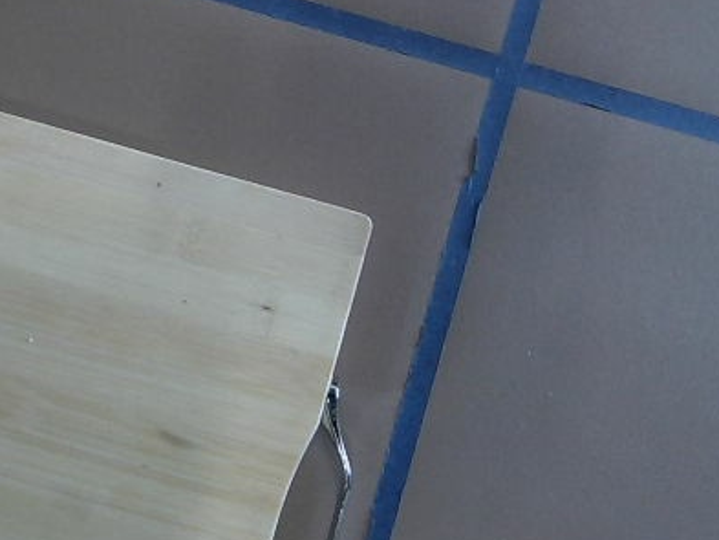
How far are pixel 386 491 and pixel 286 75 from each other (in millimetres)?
166

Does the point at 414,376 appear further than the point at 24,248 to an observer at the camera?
Yes

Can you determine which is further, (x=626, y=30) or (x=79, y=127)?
(x=626, y=30)

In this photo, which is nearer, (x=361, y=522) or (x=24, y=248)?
(x=24, y=248)

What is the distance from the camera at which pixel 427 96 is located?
0.33 m

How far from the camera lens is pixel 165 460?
316mm

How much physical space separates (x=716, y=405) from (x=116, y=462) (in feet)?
0.76

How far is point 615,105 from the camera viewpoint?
13.41 inches

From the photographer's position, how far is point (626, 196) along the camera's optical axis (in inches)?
13.47

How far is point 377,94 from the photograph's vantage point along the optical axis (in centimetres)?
33.1

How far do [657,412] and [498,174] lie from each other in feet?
0.37

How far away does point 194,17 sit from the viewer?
323 mm

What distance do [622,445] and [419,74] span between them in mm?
165

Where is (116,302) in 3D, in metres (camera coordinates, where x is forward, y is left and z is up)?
(0.313, 0.091, -0.012)

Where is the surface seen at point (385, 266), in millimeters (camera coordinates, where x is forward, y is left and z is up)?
(333, -10, 2)

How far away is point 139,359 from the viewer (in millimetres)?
314

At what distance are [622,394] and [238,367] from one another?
5.92 inches

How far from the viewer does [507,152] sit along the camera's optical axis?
33.7 cm

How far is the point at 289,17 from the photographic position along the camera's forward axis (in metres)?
0.33

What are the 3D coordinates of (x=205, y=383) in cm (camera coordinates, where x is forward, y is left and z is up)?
(31.7, 5.8, -4.2)

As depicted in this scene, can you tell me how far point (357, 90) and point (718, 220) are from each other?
0.15 metres
